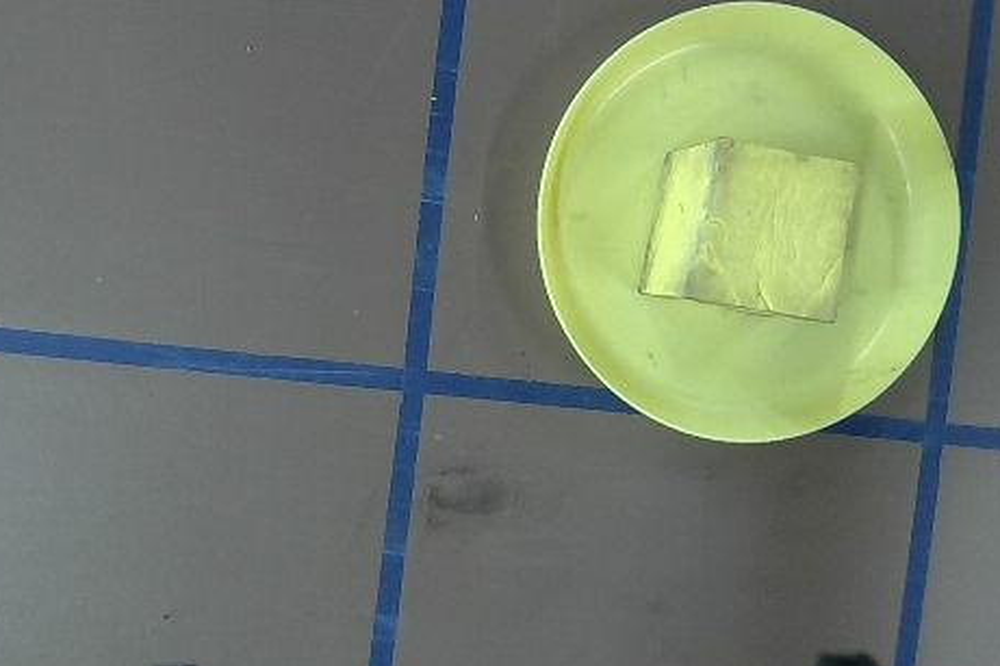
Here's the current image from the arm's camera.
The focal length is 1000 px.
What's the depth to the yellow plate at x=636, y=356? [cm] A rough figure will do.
~43 centimetres
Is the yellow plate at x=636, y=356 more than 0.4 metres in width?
No
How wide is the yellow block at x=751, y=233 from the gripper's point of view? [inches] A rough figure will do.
~3 inches
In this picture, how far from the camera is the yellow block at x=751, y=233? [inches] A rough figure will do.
~15 inches
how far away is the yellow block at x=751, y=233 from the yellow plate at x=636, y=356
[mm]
~81 millimetres
